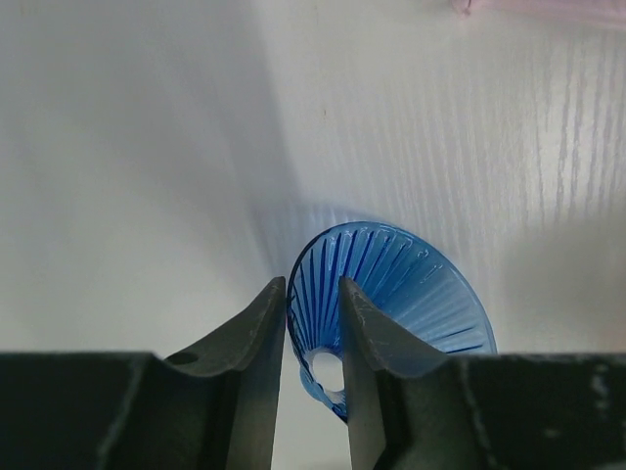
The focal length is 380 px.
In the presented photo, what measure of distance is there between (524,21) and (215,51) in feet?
0.401

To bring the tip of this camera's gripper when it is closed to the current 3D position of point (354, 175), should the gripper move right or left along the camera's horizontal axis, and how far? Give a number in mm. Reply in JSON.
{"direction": "right", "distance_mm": 19}

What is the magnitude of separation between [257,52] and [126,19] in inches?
2.30

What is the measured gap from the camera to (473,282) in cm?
19.0

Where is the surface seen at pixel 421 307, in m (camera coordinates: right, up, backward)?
(0.051, -0.034, -0.186)

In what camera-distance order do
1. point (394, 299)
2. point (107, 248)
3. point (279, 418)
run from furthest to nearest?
point (279, 418) → point (107, 248) → point (394, 299)

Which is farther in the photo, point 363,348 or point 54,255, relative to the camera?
point 54,255

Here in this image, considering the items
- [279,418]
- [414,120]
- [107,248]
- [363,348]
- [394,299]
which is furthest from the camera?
[279,418]

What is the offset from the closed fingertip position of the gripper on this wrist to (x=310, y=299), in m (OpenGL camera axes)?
(-0.001, -0.011, -0.030)

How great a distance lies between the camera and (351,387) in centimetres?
10.0

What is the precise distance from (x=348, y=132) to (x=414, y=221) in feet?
0.170

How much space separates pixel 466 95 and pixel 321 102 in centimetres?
6.0

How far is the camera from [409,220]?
0.594ft

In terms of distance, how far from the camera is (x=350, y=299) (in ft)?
0.382

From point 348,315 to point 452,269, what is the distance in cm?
9.9

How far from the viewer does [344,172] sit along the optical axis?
176 mm

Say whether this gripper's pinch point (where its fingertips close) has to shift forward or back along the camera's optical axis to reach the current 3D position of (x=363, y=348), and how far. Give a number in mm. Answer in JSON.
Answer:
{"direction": "back", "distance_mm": 69}

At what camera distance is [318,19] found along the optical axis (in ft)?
0.495

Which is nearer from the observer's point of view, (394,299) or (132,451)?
(132,451)

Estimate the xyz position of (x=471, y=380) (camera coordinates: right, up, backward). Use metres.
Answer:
(0.014, -0.013, -0.033)

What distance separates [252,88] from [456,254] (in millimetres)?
122

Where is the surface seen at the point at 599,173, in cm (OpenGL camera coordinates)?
(11.9, 2.7, -16.0)

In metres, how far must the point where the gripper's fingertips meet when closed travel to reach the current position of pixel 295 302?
0.033

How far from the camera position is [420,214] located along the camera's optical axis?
0.588 ft

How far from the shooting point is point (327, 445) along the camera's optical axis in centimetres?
25.7

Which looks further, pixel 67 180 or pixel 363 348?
pixel 67 180

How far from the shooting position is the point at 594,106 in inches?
5.89
